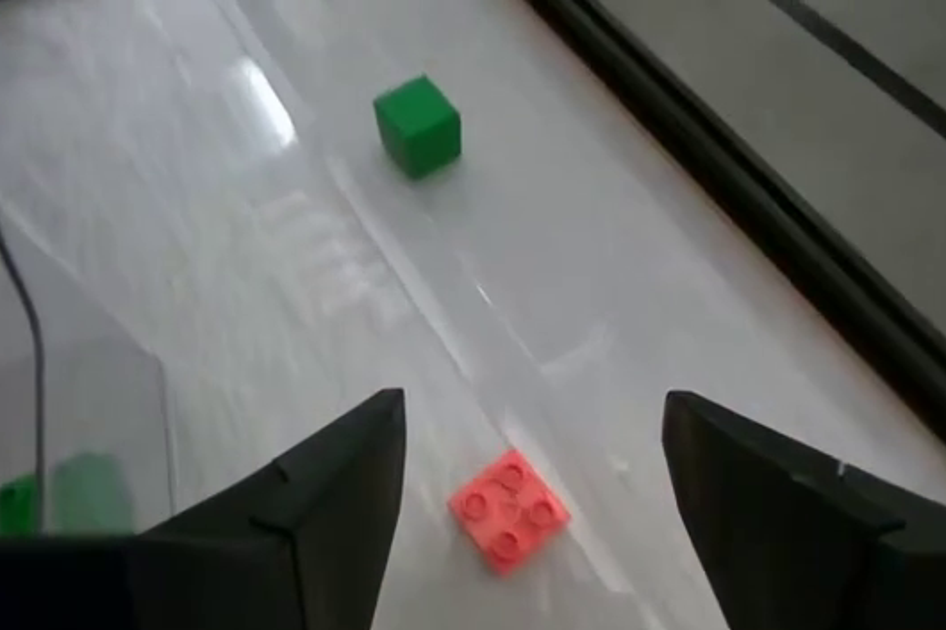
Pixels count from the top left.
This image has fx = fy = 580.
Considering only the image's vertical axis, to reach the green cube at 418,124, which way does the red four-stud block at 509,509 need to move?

up

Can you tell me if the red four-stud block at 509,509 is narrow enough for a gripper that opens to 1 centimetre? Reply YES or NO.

NO.

